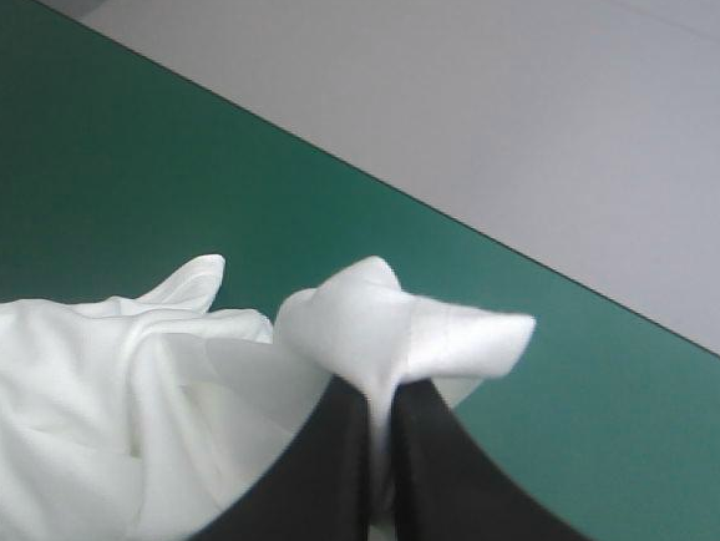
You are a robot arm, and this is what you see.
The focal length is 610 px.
d_depth(pixel (x=450, y=231), pixel (x=431, y=431)) - 15.3 inches
pixel (x=160, y=268) z-depth - 17.8 inches
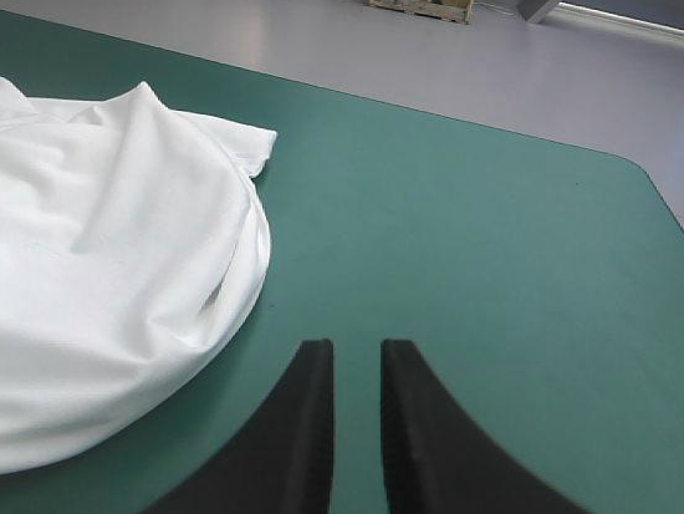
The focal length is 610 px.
d_depth(pixel (x=386, y=161), pixel (x=65, y=325)) - 9.9 inches
pixel (x=505, y=464) z-depth - 3.1 inches
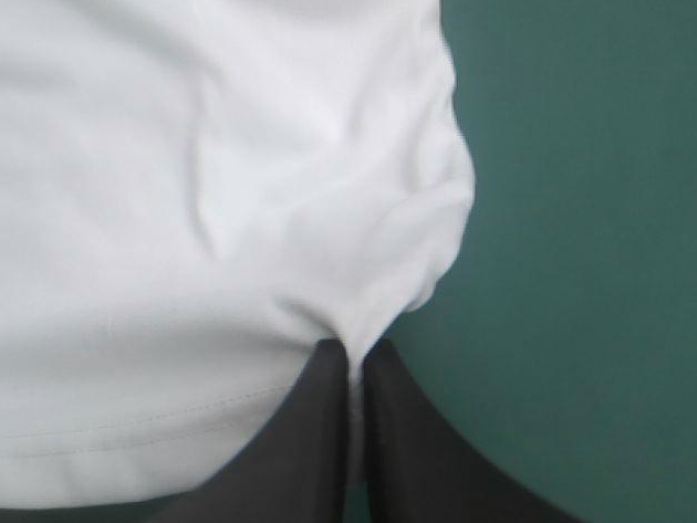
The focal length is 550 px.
d_depth(pixel (x=381, y=420), pixel (x=313, y=511)) - 1.0 inches
pixel (x=272, y=470) z-depth - 2.9 inches
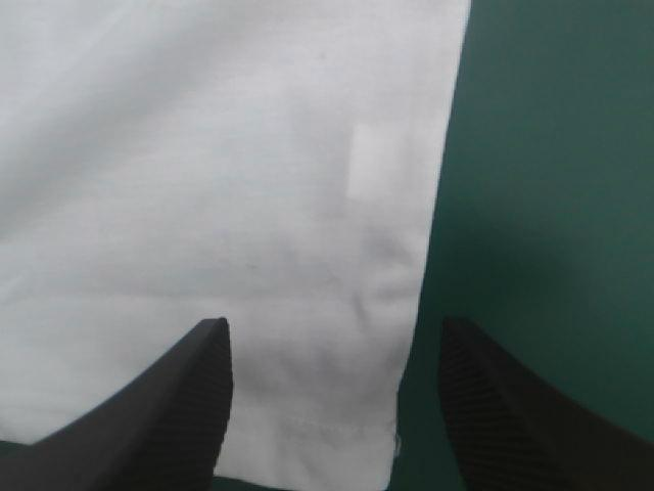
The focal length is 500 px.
d_depth(pixel (x=71, y=402), pixel (x=182, y=80)) - 0.9 inches
pixel (x=528, y=186) z-depth - 5.2 inches
